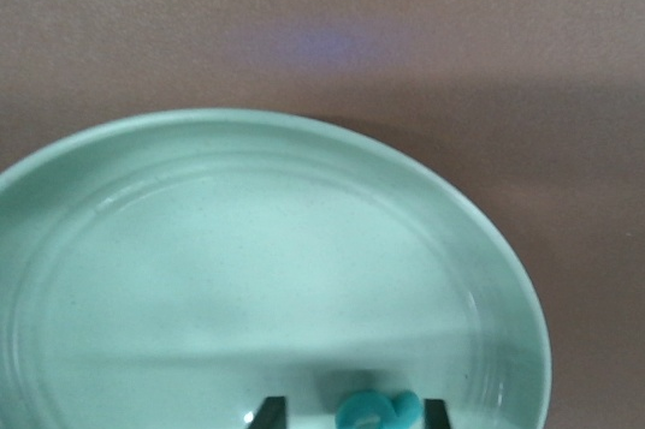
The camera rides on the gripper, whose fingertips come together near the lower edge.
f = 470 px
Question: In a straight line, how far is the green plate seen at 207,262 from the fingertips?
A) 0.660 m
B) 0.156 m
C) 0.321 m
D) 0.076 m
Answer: D) 0.076 m

